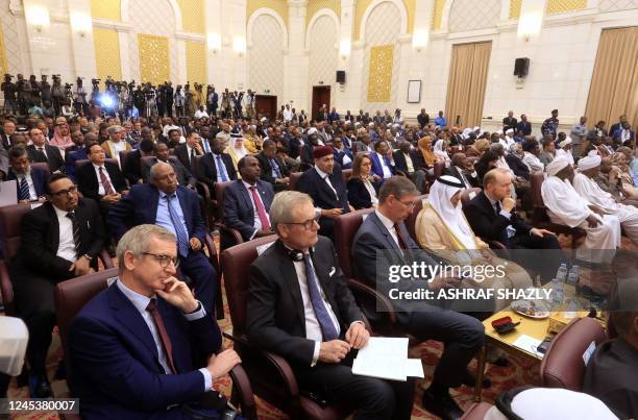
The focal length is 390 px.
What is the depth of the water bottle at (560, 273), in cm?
277.9
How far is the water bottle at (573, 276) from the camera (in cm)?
268.9
